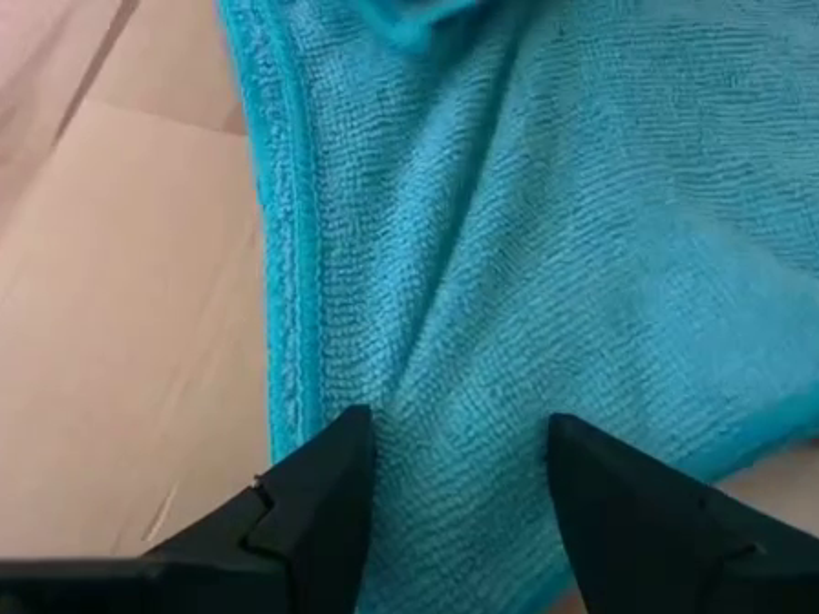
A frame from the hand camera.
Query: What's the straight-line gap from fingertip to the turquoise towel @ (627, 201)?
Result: 6.2 centimetres
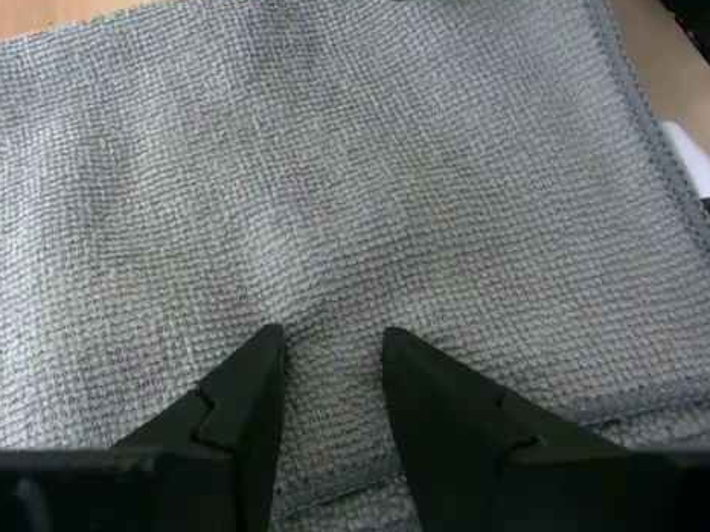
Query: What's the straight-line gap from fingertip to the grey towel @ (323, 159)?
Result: 4.4 centimetres
